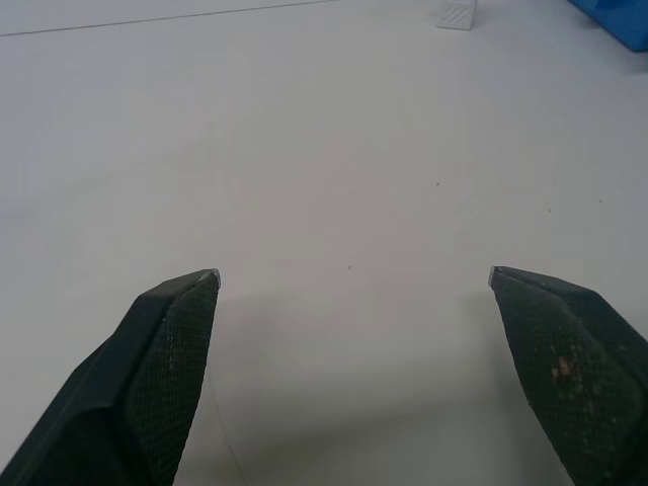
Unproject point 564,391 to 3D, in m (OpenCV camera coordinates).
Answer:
(0.043, 0.026, 0.071)

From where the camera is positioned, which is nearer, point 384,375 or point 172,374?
point 172,374

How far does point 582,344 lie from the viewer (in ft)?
0.215

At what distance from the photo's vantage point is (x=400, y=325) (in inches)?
4.57

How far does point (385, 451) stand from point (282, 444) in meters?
0.025

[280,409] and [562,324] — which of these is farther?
[280,409]

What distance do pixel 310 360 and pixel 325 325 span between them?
12mm

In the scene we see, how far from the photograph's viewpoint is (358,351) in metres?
0.113

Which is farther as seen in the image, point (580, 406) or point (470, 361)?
point (470, 361)

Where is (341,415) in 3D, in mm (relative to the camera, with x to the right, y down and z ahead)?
(4, 45, 103)

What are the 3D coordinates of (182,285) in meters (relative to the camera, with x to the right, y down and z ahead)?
(-0.029, 0.009, 0.083)

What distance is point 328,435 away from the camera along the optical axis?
10.0cm

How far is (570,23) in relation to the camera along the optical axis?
24.4 centimetres

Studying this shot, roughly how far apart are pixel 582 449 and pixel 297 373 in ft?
0.219

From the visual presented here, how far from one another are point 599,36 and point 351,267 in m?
0.228

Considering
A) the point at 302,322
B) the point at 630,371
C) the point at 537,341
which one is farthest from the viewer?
the point at 302,322

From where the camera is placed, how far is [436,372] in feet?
0.349

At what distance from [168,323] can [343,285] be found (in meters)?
0.066

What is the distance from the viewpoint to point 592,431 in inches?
2.51

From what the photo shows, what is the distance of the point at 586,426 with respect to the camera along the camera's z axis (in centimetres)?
6.5

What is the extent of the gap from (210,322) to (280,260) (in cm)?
4.4

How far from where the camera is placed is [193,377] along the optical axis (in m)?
0.081

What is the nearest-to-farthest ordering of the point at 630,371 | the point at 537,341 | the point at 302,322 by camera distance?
the point at 630,371 → the point at 537,341 → the point at 302,322
